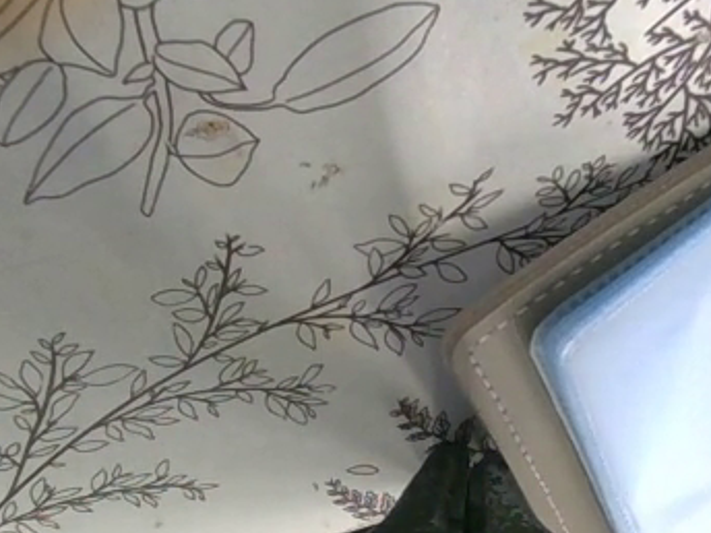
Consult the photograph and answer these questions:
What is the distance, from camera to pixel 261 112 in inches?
4.11

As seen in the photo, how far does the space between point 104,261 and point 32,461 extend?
0.037 metres

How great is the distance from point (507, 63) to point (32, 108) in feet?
0.171

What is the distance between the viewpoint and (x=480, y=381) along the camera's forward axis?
0.125 m

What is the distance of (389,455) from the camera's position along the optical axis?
0.144 metres

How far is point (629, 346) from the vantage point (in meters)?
0.117

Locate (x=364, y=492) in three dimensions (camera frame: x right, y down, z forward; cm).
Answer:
(0.2, 3.8, 14.8)

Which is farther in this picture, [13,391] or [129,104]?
[13,391]

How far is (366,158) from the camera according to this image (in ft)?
0.361

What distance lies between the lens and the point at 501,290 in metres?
0.124

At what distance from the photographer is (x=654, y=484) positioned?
0.133 metres

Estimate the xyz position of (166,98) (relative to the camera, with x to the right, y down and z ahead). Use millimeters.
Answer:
(-20, -18, 102)

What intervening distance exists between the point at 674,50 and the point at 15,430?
0.100 metres

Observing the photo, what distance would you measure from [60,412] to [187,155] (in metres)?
0.043

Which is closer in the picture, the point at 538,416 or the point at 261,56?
the point at 261,56

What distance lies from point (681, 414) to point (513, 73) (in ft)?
0.190

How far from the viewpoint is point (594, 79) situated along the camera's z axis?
0.356 feet

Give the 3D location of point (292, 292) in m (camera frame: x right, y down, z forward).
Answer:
(-0.008, 0.004, 0.120)

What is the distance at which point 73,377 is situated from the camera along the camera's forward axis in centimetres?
12.3

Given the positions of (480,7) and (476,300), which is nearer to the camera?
(480,7)
